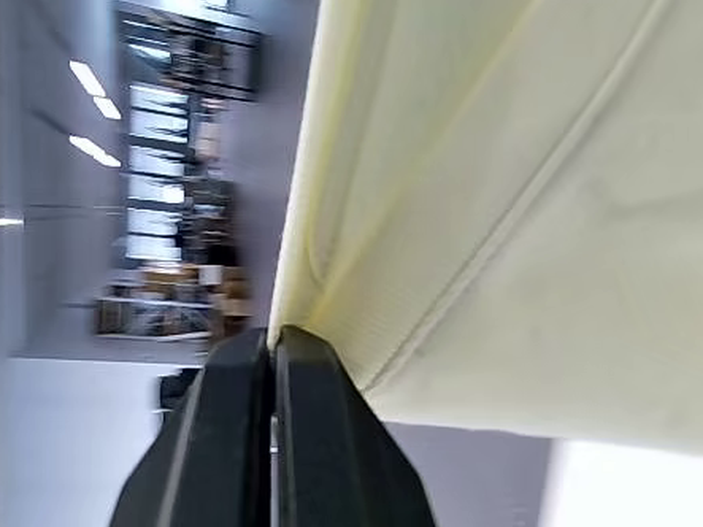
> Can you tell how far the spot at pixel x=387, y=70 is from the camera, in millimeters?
91 millimeters.
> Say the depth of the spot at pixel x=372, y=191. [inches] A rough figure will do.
It's roughly 4 inches from the lens.
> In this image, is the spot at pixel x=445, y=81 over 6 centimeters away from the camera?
yep
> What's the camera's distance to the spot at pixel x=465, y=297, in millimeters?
I'd estimate 101 millimeters.
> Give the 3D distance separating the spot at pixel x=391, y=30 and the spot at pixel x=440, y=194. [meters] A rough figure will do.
approx 0.03 meters
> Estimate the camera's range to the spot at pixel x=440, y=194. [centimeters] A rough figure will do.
It's 10 centimeters away.
